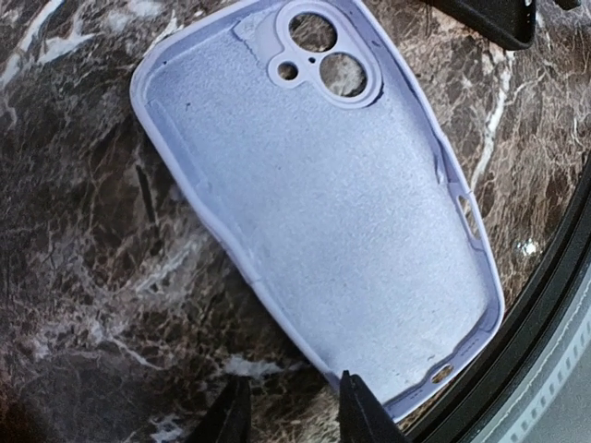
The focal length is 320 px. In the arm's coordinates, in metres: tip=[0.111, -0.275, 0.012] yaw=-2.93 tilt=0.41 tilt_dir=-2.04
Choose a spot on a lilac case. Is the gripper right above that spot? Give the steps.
Lilac case: pixel (331, 194)
Going straight down, the gripper lands at: (288, 377)
Offset right in the image ≈ 0.012 m
Offset up in the image ≈ 0.062 m
Image right, in the arm's axes = (cos(yaw), sin(yaw)) = (cos(-2.93), sin(-2.93)) = (-0.978, -0.210)
Image up, in the arm's axes = (-sin(yaw), cos(yaw)) = (0.210, -0.978)
Move = offset right × image right + offset up × image up = 0.012 × (-0.978, -0.210) + 0.062 × (0.210, -0.978) = (0.001, -0.063) m
New position = tip + move = (0.111, -0.275) + (0.001, -0.063) = (0.112, -0.338) m
Length of the move = √(0.001² + (-0.063)²) = 0.063 m
Lined up (within 0.02 m)? 0.063 ≥ 0.02, so no
